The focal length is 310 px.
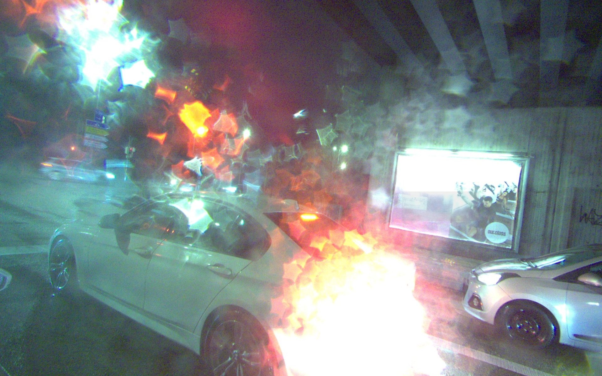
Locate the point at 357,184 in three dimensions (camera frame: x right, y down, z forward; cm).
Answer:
(289, -61, 1610)

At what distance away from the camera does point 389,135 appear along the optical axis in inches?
438

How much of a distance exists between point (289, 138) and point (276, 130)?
4.45ft

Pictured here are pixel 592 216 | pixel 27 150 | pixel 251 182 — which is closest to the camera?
pixel 592 216

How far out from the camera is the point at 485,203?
9457mm

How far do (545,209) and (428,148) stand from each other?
3.67 m

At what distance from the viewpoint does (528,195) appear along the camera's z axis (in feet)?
29.5

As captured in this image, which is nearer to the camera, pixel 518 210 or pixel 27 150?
pixel 518 210

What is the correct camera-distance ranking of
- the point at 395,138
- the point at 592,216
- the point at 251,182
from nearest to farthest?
the point at 592,216, the point at 395,138, the point at 251,182

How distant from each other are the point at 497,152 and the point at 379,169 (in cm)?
367

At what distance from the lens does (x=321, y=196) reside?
16.4m

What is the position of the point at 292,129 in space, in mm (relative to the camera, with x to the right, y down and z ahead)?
(-918, -5945, 28515)

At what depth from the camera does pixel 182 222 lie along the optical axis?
384 cm

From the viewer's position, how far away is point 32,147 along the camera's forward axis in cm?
4679

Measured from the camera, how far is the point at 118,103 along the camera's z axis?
25.2 m

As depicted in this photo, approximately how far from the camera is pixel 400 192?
35.1 feet

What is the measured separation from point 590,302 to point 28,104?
74.2m

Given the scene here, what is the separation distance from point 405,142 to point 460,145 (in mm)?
1749

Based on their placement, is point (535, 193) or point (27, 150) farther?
point (27, 150)

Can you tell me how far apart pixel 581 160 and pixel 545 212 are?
5.32 feet

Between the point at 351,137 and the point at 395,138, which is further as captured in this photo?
the point at 351,137

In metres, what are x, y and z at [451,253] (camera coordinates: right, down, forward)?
(4.80, 1.75, 9.93)

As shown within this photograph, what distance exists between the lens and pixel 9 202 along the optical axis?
32.2 ft
